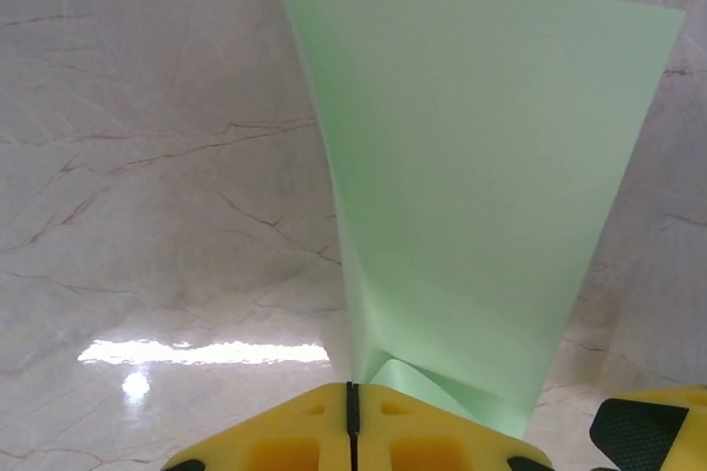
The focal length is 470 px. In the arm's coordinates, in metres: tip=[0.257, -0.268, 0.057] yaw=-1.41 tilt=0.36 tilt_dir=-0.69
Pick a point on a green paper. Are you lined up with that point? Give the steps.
Green paper: at (483, 105)
Spot straight below the gripper: (313, 329)
Offset right in the picture ≈ 0.048 m
Offset up in the picture ≈ 0.061 m
Picture right, in the arm's axes = (cos(yaw), sin(yaw)) = (cos(-1.41), sin(-1.41)) = (0.160, -0.987)
Picture up, in the arm's axes = (-sin(yaw), cos(yaw)) = (0.987, 0.160)
Move = offset right × picture right + offset up × picture up = 0.048 × (0.160, -0.987) + 0.061 × (0.987, 0.160) = (0.068, -0.038) m
Goal = tip + move = (0.257, -0.268) + (0.068, -0.038) = (0.325, -0.306) m
Length of the move = √(0.068² + (-0.038)²) = 0.078 m
Lined up (within 0.02 m)? 0.078 ≥ 0.02, so no
